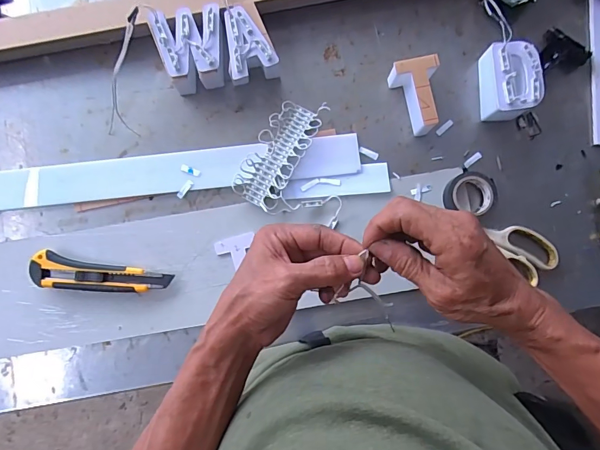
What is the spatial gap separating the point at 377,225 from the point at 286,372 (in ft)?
0.462

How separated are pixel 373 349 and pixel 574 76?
461mm

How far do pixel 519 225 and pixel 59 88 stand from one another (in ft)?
2.003

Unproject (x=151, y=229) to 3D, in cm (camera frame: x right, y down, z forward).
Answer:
(-18.3, 0.5, 50.1)

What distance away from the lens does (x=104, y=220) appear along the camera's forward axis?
50.2cm

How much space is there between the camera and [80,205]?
1.641 ft

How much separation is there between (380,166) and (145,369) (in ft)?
1.248

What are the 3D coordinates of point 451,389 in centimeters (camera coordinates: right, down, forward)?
(10.7, 11.7, 28.7)

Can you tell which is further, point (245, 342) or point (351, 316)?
point (351, 316)

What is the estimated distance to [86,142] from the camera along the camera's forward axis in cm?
51.5

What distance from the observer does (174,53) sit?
473 mm

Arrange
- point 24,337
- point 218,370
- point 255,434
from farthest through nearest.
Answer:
point 24,337 → point 218,370 → point 255,434

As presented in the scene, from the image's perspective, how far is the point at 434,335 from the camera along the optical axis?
0.411 m

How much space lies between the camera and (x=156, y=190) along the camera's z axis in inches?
19.81

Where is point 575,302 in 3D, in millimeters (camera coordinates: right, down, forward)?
(338, 95, 498)

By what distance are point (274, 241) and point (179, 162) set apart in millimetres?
230

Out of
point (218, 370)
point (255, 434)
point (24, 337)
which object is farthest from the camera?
point (24, 337)

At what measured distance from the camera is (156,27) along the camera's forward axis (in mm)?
472

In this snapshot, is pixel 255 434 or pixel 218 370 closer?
pixel 255 434

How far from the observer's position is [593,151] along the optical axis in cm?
51.8

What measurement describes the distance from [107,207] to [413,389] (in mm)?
413

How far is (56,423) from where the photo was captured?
1.203 meters

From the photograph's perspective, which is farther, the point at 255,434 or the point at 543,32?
the point at 543,32
